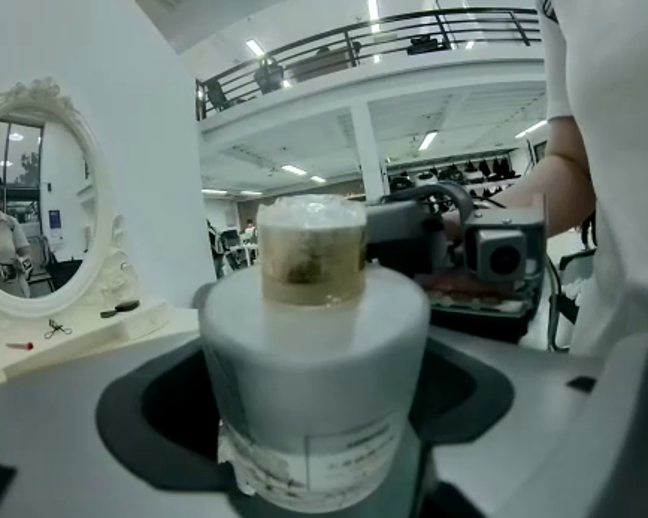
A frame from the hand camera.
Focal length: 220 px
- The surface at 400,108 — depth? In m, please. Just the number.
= 2.71
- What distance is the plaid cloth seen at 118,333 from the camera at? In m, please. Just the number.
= Can't see any plaid cloth
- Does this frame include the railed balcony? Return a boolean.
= True
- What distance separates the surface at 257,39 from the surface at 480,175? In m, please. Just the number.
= 4.55
